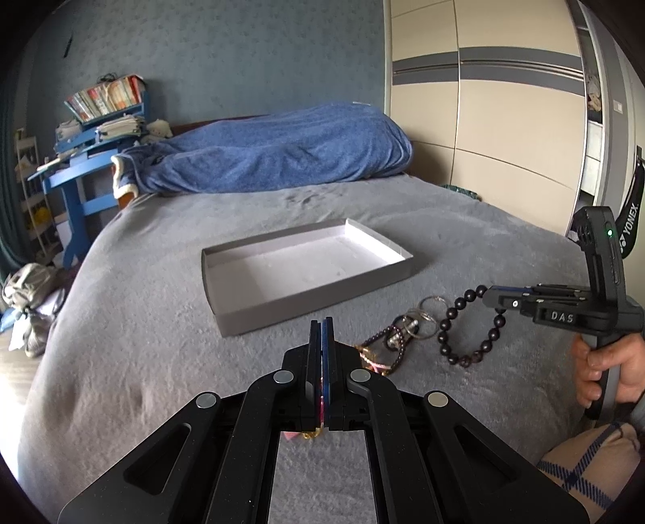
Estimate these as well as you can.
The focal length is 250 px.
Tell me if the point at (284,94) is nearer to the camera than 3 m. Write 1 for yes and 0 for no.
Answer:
1
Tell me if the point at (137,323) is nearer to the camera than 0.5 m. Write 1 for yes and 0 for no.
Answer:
1
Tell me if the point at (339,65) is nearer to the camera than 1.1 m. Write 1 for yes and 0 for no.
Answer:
0
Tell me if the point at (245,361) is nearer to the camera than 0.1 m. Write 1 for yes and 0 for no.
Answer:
0
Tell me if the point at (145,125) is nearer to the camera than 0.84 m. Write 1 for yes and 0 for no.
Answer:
0
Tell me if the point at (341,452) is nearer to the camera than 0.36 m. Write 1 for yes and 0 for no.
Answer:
1
